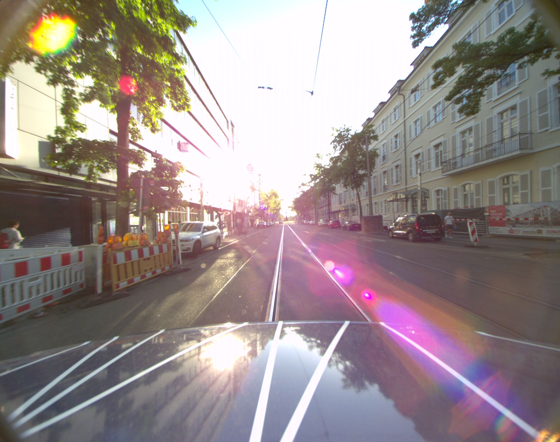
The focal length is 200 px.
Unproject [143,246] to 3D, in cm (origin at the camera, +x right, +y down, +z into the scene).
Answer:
(-376, 64, 539)

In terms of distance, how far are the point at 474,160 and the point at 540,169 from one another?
3923mm

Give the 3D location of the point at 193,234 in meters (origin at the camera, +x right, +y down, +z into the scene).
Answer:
(-4.46, 0.57, 9.97)

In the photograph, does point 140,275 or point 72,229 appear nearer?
point 140,275

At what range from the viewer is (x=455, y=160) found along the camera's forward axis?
51.2ft

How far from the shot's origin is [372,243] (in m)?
12.7

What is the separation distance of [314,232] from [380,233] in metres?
7.06

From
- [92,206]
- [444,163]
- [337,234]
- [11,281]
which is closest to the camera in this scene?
[11,281]

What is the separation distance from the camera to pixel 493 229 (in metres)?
12.3

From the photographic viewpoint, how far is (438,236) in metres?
12.0

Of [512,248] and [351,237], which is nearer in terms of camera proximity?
[512,248]

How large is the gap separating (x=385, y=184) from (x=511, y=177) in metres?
15.0

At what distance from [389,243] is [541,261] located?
6117 mm

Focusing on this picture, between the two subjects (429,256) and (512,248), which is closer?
(429,256)

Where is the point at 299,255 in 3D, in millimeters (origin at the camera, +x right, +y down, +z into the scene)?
(843, 1501, 9035)

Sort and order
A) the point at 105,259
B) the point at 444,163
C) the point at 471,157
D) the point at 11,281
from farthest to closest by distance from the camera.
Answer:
the point at 444,163, the point at 471,157, the point at 105,259, the point at 11,281

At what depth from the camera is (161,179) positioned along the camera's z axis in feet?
23.8

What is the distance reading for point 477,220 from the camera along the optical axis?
13178mm

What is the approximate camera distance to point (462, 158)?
15.2 meters

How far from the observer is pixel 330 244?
41.2ft

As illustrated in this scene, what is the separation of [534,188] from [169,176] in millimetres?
18323

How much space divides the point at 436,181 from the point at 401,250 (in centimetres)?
1246

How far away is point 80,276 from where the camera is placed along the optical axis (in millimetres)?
4597
